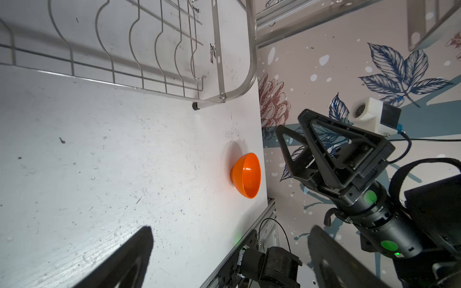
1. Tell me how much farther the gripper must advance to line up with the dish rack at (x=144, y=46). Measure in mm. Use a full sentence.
Counting only the direction the gripper points, the dish rack at (x=144, y=46) is ahead of the jaw tips by 238 millimeters.
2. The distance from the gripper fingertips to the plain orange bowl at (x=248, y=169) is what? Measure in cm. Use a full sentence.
Measured at the fingertips, my distance to the plain orange bowl at (x=248, y=169) is 37.7 centimeters.
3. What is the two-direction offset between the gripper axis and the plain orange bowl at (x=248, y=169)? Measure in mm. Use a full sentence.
In the gripper's frame, pointing the fingers straight at the plain orange bowl at (x=248, y=169) calls for a shift of 59 millimeters to the right and 190 millimeters down.
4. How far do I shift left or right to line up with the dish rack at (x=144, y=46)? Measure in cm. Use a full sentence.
Lining my fingers up with the dish rack at (x=144, y=46) takes a sideways move of 13.4 centimeters to the left.
